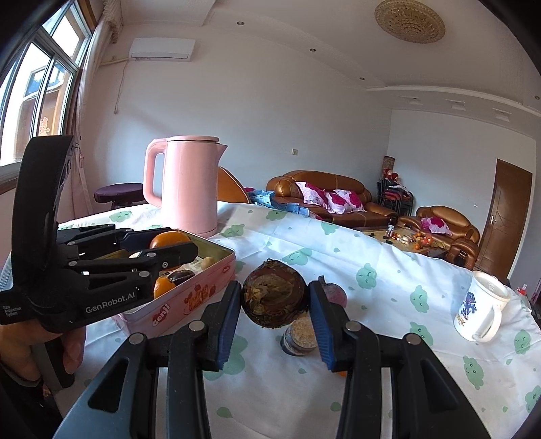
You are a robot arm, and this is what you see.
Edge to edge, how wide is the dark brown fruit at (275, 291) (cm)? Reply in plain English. A gripper closing on the dark brown fruit at (275, 291) needs an opening of about 3.7 cm.
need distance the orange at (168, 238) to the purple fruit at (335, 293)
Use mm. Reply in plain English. A string stretched from the orange at (168, 238) to the purple fruit at (335, 293) would measure 205 mm.
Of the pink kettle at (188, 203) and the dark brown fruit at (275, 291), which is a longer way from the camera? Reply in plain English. For the pink kettle at (188, 203) versus the dark brown fruit at (275, 291), the deeper object is the pink kettle.
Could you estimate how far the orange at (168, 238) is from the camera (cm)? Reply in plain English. The orange at (168, 238) lies at roughly 16.6 cm from the camera.
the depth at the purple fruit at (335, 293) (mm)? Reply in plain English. The depth of the purple fruit at (335, 293) is 250 mm.
